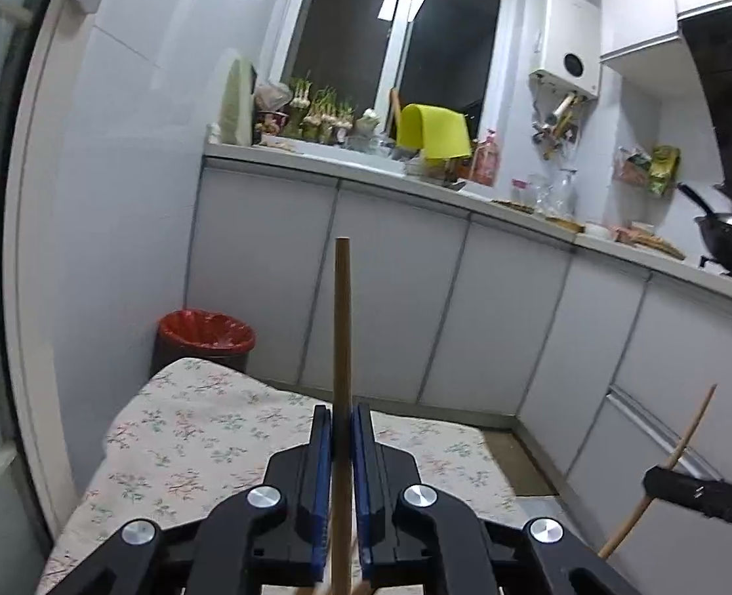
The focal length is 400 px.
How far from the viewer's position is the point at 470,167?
5.632ft

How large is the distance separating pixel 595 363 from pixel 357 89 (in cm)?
146.8

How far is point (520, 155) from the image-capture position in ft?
5.515

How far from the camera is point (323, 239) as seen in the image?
114.6 cm

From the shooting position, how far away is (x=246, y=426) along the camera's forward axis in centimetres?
59.8

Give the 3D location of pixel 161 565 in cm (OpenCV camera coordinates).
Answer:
(-3.7, 4.9, 5.6)

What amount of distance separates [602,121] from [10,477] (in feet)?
6.894

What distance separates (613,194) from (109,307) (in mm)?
1772

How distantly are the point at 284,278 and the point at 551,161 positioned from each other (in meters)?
1.361

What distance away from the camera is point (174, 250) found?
979 millimetres

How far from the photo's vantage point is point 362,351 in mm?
1245

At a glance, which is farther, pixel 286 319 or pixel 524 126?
pixel 524 126

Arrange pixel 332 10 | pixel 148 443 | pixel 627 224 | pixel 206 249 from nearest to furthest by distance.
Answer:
pixel 148 443 → pixel 206 249 → pixel 627 224 → pixel 332 10

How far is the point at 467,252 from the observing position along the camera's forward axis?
1.201 metres

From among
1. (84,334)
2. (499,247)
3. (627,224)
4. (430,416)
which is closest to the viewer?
(84,334)

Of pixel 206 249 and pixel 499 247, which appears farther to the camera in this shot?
pixel 499 247

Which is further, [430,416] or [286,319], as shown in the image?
[430,416]

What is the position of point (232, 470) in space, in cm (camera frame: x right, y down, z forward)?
(-18.0, 23.4, 49.4)

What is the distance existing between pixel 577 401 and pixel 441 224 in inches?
26.55

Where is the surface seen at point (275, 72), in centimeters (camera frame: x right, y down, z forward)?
(-38.9, -102.1, 159.1)

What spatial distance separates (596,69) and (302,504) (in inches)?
81.92

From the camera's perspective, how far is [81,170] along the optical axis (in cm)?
46.7

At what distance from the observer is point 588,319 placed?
110.5cm
